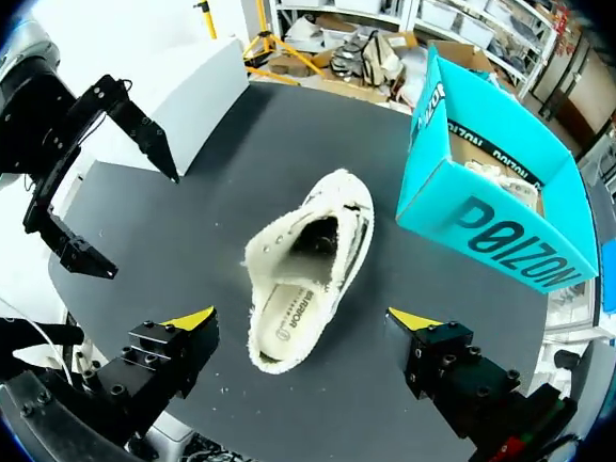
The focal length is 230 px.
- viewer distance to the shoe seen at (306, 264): 23.8 cm.
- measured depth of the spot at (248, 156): 36.7 cm.
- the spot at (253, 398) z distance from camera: 23.0 cm.
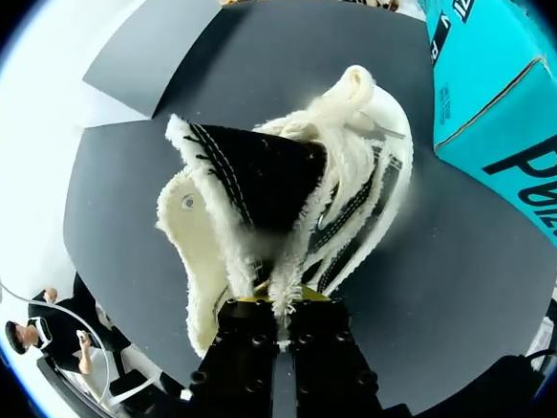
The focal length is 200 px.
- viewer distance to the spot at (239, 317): 8.2 cm.
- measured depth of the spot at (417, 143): 15.3 cm.
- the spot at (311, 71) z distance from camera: 18.6 cm.
